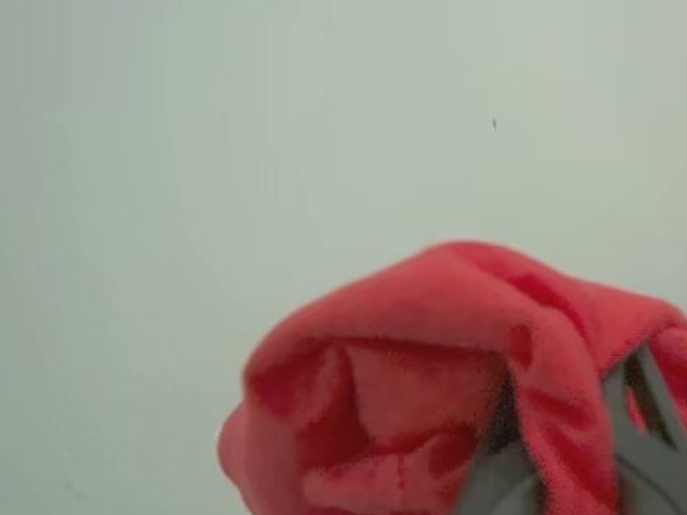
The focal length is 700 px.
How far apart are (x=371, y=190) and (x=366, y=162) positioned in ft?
0.08

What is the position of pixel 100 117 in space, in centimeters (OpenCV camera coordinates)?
(-16.3, -9.8, 55.8)

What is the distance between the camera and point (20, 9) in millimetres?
532

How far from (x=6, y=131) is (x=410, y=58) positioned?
29.8cm

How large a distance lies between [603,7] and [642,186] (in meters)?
0.20

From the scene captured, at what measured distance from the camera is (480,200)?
66.8 centimetres

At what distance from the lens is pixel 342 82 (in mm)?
606

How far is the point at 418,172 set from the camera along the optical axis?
2.108 ft

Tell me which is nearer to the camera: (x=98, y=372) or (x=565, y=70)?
(x=98, y=372)

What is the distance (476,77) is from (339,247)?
200 millimetres

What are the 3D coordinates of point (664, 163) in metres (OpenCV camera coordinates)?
(0.358, -0.111, 0.736)

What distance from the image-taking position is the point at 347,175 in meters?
0.62

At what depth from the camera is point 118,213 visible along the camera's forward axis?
57.4cm

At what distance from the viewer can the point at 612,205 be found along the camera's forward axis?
0.72m

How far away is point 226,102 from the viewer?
582mm

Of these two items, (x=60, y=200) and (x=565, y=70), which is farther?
(x=565, y=70)

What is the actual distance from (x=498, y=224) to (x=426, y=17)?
20.2 centimetres

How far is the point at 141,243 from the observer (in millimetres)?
582

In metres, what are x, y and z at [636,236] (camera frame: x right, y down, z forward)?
(0.326, -0.027, 0.743)

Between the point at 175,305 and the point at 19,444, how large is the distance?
143 mm
